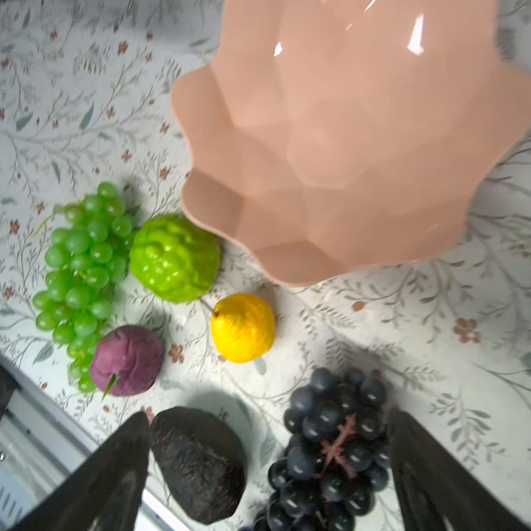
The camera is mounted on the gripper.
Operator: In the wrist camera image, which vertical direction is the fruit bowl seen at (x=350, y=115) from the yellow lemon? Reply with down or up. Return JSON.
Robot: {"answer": "up"}
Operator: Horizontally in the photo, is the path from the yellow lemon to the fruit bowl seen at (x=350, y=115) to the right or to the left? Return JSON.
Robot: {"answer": "right"}
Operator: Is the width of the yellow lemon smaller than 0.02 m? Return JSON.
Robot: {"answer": false}
